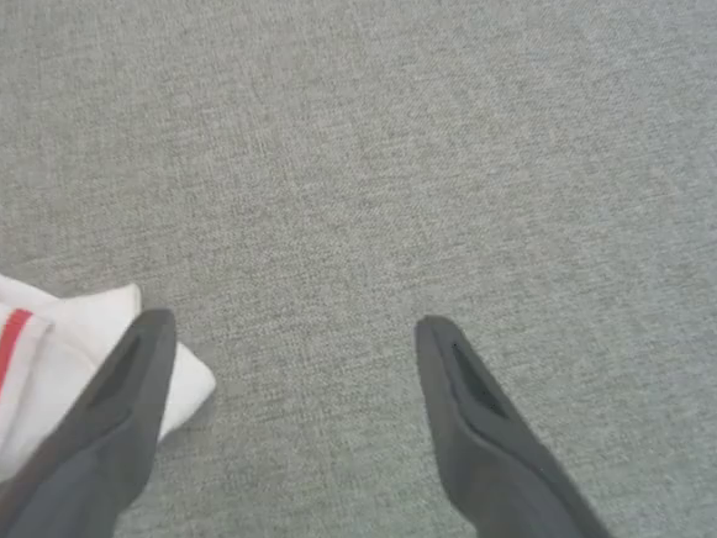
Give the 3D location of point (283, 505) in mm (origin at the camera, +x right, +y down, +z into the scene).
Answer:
(-16, 52, 133)

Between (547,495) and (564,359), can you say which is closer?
(547,495)

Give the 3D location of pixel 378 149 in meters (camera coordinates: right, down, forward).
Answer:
(0.006, -0.033, 0.172)

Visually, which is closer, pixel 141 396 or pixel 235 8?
pixel 141 396

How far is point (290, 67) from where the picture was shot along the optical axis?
185mm

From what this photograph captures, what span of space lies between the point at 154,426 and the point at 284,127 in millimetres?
108

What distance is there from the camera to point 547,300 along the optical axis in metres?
0.155

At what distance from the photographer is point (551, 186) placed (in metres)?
0.169

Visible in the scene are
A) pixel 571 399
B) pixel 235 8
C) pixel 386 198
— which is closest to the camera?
pixel 571 399

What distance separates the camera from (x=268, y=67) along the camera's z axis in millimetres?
185

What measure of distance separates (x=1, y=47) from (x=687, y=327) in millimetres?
217

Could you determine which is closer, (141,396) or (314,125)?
(141,396)

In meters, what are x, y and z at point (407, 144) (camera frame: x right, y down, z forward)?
(0.014, -0.034, 0.173)

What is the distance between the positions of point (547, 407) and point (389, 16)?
126 millimetres

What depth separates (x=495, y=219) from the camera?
0.164m

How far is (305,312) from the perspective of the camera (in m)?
0.151

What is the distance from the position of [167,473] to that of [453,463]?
0.244ft

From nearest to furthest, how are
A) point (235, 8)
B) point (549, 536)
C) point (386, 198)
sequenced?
1. point (549, 536)
2. point (386, 198)
3. point (235, 8)

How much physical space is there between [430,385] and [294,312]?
2.28 inches

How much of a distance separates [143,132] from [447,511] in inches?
5.10

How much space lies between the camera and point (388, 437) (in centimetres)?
14.0

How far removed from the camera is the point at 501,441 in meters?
0.084

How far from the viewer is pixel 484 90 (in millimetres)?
182
